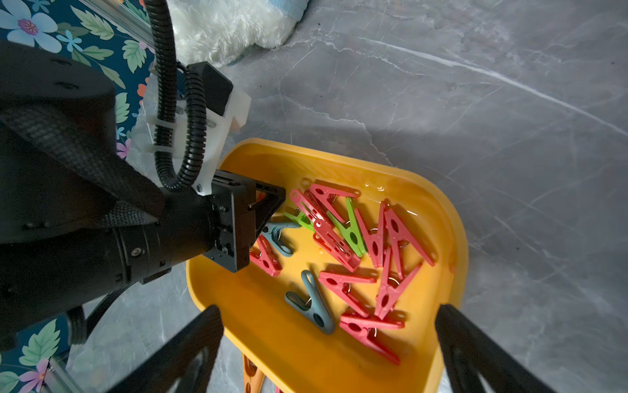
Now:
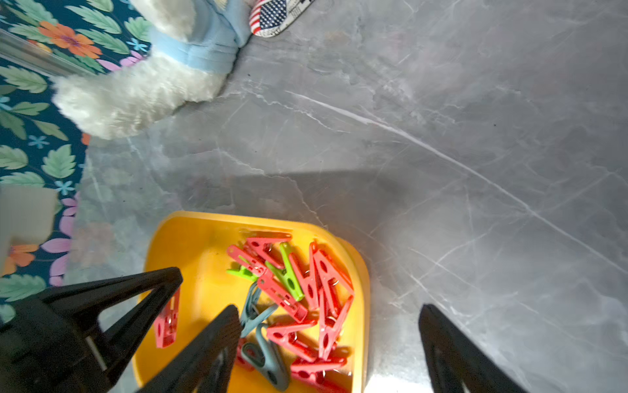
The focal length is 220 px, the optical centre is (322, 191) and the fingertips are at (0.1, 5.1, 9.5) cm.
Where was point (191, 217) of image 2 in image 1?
[263, 145]
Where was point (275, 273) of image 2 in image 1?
[337, 225]
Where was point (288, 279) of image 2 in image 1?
[350, 233]
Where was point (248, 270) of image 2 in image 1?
[307, 217]
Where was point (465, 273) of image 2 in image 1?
[564, 215]
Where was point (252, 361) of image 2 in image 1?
[295, 305]
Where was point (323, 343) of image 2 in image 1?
[382, 302]
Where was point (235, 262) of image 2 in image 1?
[293, 207]
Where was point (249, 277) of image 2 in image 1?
[306, 225]
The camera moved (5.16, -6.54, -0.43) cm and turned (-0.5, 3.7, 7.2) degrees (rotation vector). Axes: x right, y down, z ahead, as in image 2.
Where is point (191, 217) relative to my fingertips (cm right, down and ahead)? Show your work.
In image 1: (263, 145)
Lens distortion: small
Without the rotation = (263, 145) rotated by (0.5, -3.7, -7.2) degrees = (242, 151)
Parallax in y = 151 - 217 = -66 px
Pixels from centre = 151 - 191 = -40 px
Depth = (focal length * move down - pixels from centre * move ahead) / parallax = (220 * (-6.54) - (-40) * (-0.43)) / (-66) = (-1438.8 - 17.2) / (-66) = -1456 / (-66) = 22.1 cm
Right of the camera ≈ -13.3 cm
Down from the camera ≈ 2.5 cm
Offset = (right, down, depth) - fingertips = (-13.3, 2.5, 22.1) - (0.1, 5.1, 9.5) = (-13.4, -2.6, 12.6) cm
If I closed now, would that point be between the fingertips? no
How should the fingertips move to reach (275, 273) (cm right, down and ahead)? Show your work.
In image 1: (337, 225)
Lens distortion: small
Without the rotation = (337, 225) rotated by (0.5, -3.7, -7.2) degrees = (327, 222)
Parallax in x = 327 - 275 = 52 px
Pixels from centre = 327 - 322 = 5 px
Depth = (focal length * move right - pixels from centre * move ahead) / parallax = (220 * 5.16 - 5 * (-0.43)) / 52 = (1135.2 - (-2.15)) / 52 = 1137.35 / 52 = 21.9 cm
Right of the camera ≈ -4.7 cm
Down from the camera ≈ 7.6 cm
Offset = (right, down, depth) - fingertips = (-4.7, 7.6, 21.9) - (0.1, 5.1, 9.5) = (-4.8, 2.5, 12.4) cm
If I closed now, would that point be between the fingertips? no
